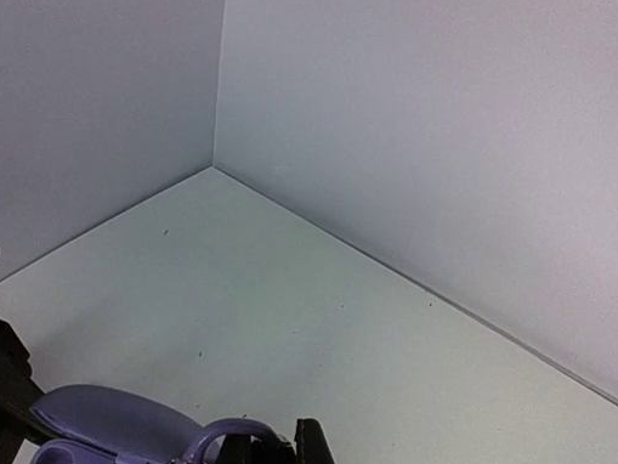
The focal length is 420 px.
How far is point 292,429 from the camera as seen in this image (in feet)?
1.438

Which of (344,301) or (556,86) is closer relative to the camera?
(556,86)

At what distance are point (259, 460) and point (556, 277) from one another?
1.942 ft

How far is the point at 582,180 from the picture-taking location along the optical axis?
1.514 ft

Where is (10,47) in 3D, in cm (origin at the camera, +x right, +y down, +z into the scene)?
(-34.1, -21.5, 36.3)

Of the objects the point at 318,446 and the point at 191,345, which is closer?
the point at 318,446

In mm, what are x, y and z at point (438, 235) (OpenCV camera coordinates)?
(201, 5, 626)

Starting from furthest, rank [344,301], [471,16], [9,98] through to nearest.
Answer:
[344,301] → [471,16] → [9,98]

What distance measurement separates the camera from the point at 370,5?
509mm

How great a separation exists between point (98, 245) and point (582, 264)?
72.0 centimetres

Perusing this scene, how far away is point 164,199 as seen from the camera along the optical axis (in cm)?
71.0

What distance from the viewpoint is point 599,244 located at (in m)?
0.482

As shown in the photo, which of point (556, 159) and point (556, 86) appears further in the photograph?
point (556, 159)

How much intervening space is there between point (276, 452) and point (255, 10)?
663 millimetres

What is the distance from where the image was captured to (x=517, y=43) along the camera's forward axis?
432mm

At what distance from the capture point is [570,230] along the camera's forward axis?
0.499 metres

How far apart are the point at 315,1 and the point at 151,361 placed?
0.539 metres

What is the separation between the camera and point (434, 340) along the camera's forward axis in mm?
577

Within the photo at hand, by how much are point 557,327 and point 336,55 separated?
537mm

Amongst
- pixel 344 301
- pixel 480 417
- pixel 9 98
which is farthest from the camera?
pixel 344 301

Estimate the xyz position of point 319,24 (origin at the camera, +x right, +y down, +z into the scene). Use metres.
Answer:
(0.020, -0.303, 0.562)

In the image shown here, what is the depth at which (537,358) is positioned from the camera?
1.888 ft

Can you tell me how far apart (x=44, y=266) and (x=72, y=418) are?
54.7 centimetres
